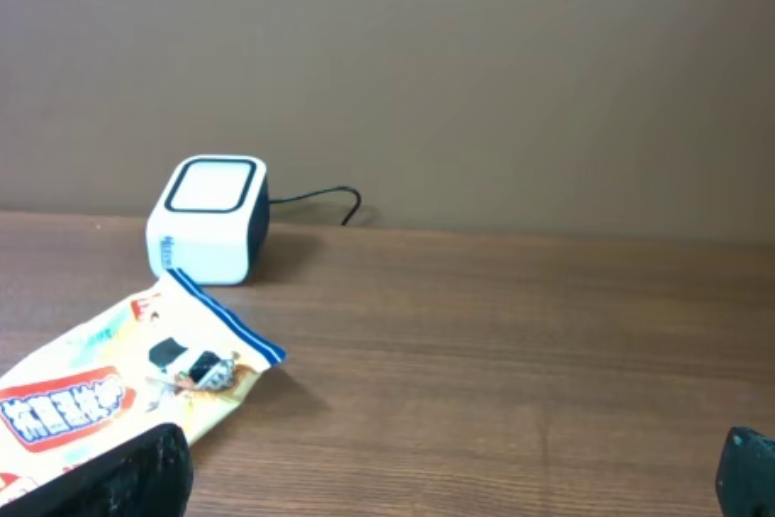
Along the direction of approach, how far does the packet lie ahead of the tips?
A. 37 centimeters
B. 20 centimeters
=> B.
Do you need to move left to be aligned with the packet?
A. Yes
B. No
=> A.
